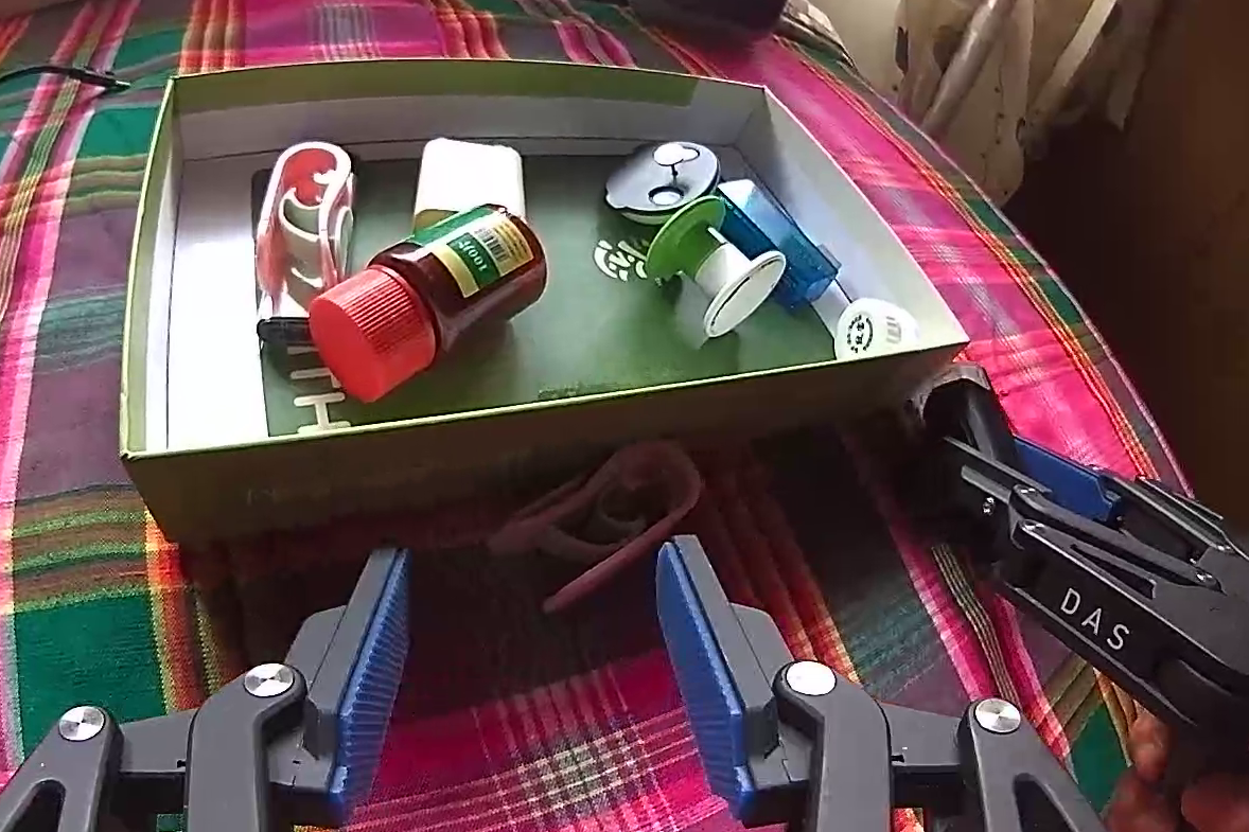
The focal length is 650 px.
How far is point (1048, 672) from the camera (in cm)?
15.4
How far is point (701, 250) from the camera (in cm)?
19.1
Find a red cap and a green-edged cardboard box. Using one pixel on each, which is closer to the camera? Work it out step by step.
Red cap: at (371, 328), depth ≈ 13.7 cm
Green-edged cardboard box: at (270, 452), depth ≈ 10.9 cm
Depths: 10.9 < 13.7
Answer: green-edged cardboard box
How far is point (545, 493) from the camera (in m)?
0.155
